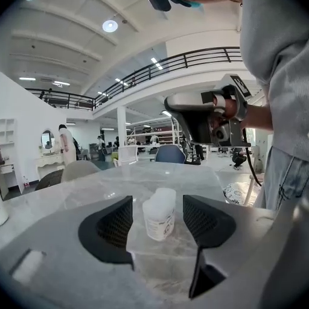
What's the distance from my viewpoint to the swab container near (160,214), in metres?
0.126 m
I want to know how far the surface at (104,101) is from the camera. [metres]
4.181 m
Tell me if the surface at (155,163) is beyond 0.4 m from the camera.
Yes
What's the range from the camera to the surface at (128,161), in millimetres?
2104 mm
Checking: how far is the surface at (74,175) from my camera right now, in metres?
0.598 m
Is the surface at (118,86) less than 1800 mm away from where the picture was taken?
No
